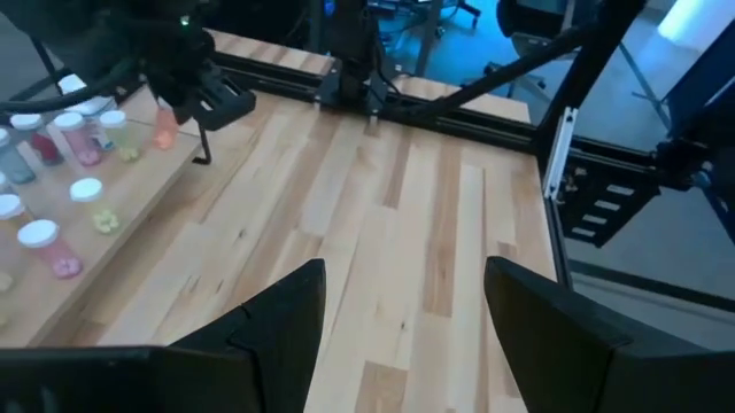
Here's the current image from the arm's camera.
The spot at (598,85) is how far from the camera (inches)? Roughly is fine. 111
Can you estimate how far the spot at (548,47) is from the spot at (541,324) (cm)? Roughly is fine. 60
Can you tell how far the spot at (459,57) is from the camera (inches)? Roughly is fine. 104
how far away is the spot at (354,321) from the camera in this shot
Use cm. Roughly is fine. 42
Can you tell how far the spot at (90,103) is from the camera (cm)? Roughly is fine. 44
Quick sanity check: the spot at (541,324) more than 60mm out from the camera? yes
